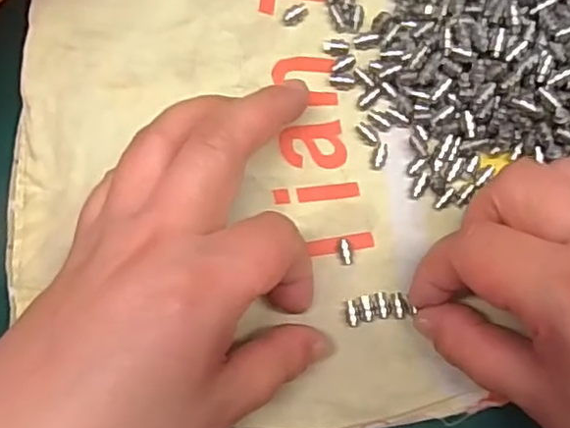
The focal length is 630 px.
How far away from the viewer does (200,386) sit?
0.183 meters

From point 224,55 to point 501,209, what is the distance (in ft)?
0.414

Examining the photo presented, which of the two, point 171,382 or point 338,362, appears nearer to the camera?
point 171,382

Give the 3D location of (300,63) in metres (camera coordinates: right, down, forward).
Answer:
(0.007, -0.059, 0.254)

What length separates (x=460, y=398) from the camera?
0.228m

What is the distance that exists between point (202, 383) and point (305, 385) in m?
0.065

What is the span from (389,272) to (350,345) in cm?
3.2

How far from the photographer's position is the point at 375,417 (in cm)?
23.1

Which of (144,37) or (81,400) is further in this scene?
(144,37)

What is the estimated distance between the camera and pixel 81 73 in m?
0.258

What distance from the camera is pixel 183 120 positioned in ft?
0.704

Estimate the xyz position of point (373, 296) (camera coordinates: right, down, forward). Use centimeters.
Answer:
(3.4, 3.2, 23.6)

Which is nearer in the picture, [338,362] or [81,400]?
[81,400]

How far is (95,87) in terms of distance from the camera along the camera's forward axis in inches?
10.23

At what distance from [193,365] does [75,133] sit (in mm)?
126

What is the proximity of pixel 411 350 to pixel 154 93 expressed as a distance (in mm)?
144

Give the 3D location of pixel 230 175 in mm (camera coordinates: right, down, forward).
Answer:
(-17, -12, 203)

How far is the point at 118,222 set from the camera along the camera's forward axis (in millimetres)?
199

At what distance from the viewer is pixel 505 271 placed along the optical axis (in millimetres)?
176

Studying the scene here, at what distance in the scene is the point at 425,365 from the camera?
23.3 cm

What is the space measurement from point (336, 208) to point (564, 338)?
10.5 cm
